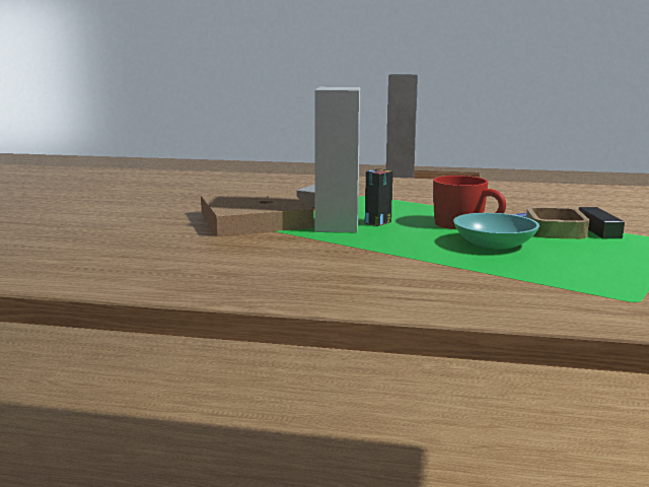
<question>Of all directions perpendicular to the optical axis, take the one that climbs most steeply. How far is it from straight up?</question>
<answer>16 deg</answer>
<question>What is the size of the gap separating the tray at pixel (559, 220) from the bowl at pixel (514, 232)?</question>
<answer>2 cm</answer>
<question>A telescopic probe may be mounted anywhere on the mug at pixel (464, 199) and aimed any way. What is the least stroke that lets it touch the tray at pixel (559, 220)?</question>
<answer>4 cm</answer>
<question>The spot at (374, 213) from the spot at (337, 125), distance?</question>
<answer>14 cm</answer>
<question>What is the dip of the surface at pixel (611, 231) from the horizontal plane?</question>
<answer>90 deg</answer>
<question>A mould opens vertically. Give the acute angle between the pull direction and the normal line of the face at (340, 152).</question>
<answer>90 deg</answer>
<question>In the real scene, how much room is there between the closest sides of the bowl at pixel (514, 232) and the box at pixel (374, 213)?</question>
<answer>11 cm</answer>
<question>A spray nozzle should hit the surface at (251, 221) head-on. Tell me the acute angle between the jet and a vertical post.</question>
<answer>90 deg</answer>
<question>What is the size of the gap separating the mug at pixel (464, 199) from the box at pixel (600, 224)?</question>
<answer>12 cm</answer>
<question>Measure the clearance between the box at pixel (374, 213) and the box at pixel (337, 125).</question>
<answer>1 cm</answer>
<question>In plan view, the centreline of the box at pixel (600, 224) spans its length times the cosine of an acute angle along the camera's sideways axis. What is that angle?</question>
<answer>88 deg</answer>
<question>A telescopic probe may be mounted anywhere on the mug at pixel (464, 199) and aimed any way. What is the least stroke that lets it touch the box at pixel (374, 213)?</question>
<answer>5 cm</answer>
